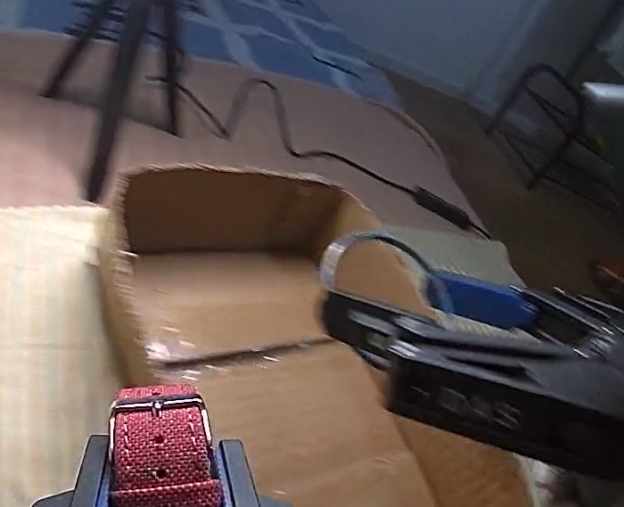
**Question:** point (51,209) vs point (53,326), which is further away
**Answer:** point (51,209)

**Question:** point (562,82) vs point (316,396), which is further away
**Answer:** point (562,82)

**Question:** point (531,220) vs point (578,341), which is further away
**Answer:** point (531,220)

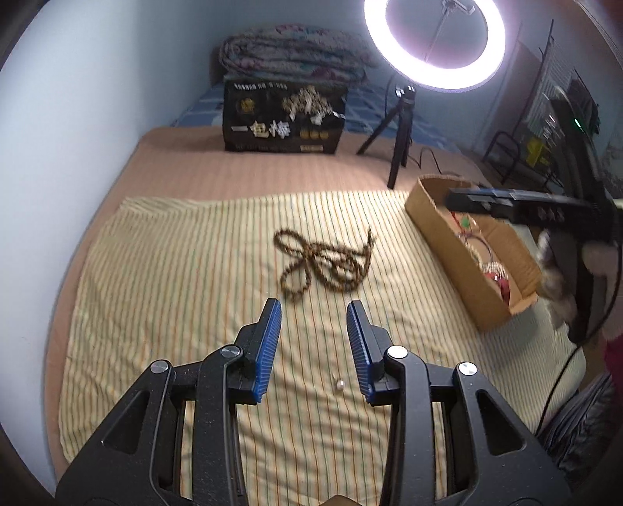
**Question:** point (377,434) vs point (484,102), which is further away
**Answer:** point (484,102)

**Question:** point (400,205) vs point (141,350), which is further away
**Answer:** point (400,205)

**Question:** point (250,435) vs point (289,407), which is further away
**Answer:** point (289,407)

